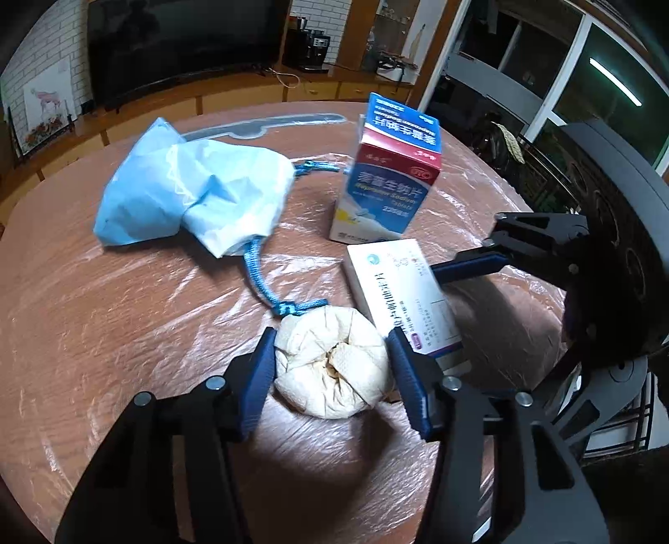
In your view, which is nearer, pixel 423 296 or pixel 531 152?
pixel 423 296

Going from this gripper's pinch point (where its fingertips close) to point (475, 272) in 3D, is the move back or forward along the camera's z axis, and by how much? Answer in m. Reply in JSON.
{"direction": "forward", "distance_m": 0.022}

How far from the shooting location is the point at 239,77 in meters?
1.208

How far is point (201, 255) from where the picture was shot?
14.8 centimetres

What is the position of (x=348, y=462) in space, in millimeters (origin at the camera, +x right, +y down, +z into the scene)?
(9, 94, 103)

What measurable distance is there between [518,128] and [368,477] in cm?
375.6

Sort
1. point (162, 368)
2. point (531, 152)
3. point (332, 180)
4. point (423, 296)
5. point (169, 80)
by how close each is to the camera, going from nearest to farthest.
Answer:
point (162, 368) < point (423, 296) < point (332, 180) < point (169, 80) < point (531, 152)

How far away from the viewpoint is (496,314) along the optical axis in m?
0.174

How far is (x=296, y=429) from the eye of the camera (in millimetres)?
108

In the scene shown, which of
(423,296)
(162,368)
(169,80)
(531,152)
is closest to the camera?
(162,368)

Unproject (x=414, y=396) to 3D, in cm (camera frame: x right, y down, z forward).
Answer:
(2.7, 4.0, 7.5)

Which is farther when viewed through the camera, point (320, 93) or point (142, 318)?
point (320, 93)

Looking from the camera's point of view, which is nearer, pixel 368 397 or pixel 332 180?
pixel 368 397

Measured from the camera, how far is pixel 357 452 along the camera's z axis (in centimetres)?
10.6

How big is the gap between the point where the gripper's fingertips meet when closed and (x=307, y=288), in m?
0.037

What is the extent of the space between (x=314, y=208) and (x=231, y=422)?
160 mm

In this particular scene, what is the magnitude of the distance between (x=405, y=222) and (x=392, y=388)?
96mm

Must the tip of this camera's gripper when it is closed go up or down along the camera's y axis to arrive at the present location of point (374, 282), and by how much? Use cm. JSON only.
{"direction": "up", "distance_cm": 3.0}

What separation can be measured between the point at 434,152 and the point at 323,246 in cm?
9.3

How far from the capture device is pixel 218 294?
137 millimetres

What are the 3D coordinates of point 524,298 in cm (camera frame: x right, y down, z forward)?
(18.3, 2.4, 19.3)

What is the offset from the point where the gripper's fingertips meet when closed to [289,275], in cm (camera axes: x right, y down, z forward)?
(-2.5, -3.4, 2.3)

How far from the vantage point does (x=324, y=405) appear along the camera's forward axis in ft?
0.324

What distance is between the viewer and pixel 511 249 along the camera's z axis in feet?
0.454

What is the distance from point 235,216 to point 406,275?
10.3cm

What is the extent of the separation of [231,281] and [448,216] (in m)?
0.199

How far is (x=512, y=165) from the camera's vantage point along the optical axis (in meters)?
1.427
